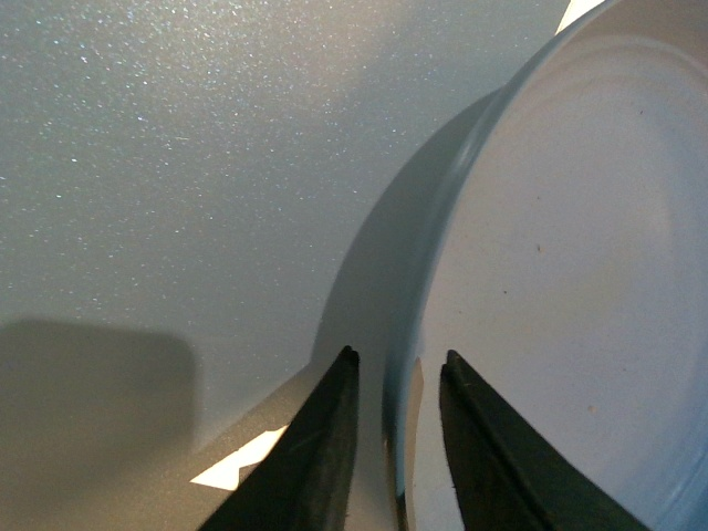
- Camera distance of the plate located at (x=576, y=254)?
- About 13.7 centimeters.
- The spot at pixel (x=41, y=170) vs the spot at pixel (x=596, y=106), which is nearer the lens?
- the spot at pixel (x=41, y=170)
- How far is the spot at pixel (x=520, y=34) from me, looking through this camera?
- The camera is 12.0 centimeters from the spot at pixel (x=520, y=34).
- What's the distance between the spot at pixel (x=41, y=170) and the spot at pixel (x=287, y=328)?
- Looks like 5.8 centimeters.
